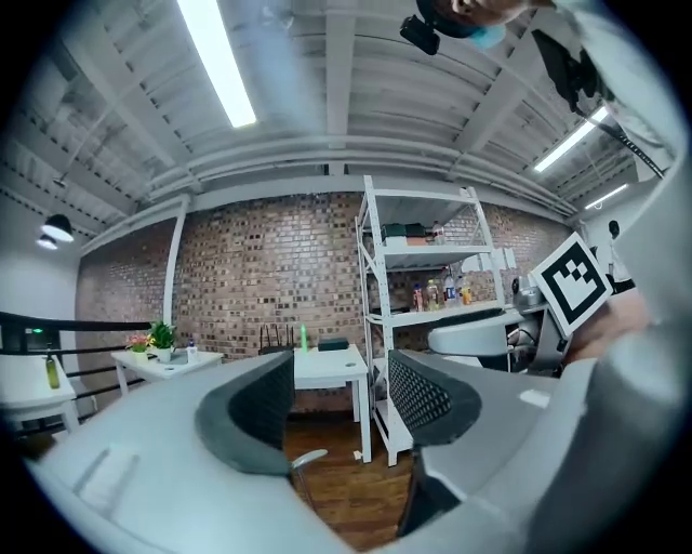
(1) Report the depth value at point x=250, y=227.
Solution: 158.5 cm or so.
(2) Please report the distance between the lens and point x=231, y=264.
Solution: I'd say 149.3 cm.
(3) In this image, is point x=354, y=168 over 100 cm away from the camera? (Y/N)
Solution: Y
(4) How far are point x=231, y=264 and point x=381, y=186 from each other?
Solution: About 187.7 cm.
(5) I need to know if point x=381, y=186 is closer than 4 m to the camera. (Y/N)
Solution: Y
